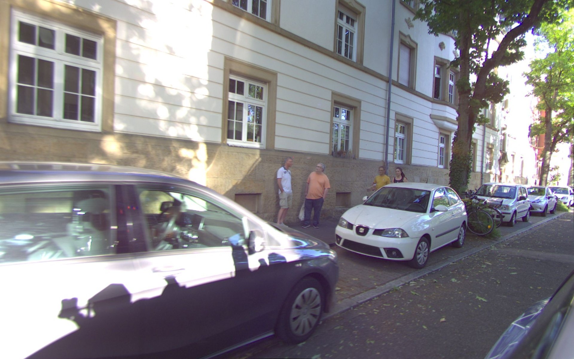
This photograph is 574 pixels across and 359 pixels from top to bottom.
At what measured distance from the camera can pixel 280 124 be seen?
8066mm

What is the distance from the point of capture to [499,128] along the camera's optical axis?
20.9m

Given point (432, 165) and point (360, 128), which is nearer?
point (360, 128)

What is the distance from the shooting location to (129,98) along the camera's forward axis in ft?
18.4

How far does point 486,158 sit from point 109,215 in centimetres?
2196

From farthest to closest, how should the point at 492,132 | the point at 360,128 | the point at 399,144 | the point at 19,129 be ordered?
1. the point at 492,132
2. the point at 399,144
3. the point at 360,128
4. the point at 19,129

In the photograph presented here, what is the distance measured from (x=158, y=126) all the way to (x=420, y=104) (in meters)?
11.4

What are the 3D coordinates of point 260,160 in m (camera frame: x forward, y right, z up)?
(7.55, -0.58, 0.37)

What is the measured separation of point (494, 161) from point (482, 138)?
3.14 m

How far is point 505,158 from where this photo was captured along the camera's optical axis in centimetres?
2155

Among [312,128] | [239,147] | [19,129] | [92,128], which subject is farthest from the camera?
[312,128]

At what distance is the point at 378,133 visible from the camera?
11.1 m

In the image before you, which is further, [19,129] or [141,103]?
[141,103]

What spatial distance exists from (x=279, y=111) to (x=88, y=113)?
4.35 meters

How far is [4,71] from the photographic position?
177 inches

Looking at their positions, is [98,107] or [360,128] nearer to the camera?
[98,107]

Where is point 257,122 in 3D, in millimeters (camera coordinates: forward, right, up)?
(7785, -665, 1356)

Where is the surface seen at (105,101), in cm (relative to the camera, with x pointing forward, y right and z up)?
(534, -319, 129)

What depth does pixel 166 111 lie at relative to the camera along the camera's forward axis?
6.08 m

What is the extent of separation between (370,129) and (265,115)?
457 centimetres

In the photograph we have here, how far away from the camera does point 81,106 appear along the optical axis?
5225 mm

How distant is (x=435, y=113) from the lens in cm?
1399

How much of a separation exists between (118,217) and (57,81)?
353 centimetres
